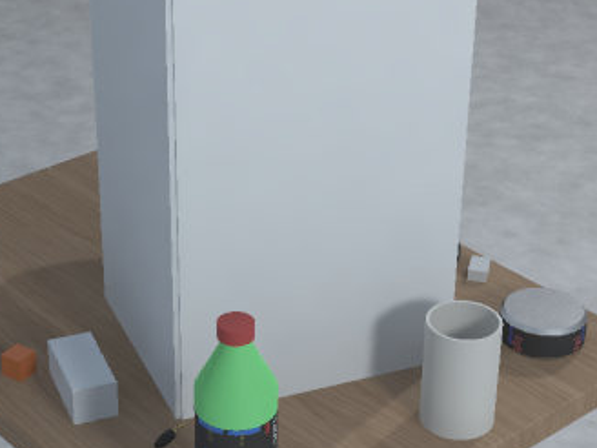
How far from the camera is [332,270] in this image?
1416 millimetres

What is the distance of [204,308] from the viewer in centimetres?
137.9

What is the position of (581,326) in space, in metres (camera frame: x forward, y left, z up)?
(1.519, -0.272, -0.099)

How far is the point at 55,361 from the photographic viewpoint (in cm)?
144.8

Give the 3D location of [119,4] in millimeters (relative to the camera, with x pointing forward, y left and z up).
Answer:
(1358, 156, 191)

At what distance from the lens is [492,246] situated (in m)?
2.954

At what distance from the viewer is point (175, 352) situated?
139.3cm

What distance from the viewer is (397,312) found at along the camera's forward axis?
57.84 inches

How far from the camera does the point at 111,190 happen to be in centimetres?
150.0

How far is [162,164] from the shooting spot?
1320 millimetres

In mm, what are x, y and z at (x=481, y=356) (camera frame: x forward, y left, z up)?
(1369, -159, -115)

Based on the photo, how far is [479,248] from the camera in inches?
116.02
